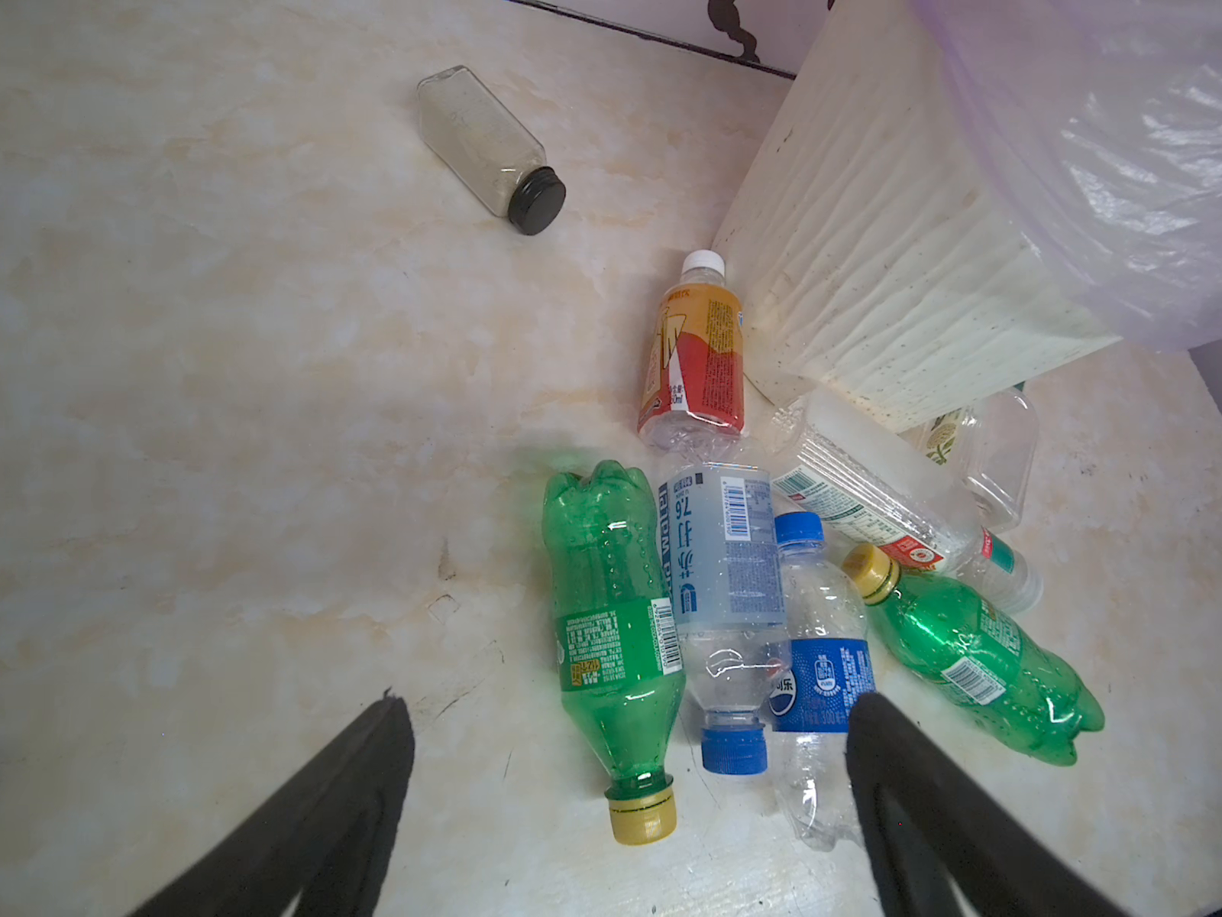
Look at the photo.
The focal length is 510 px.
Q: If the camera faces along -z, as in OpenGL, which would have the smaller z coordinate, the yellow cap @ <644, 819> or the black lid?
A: The black lid.
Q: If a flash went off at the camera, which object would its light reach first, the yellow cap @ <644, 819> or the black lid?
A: The yellow cap.
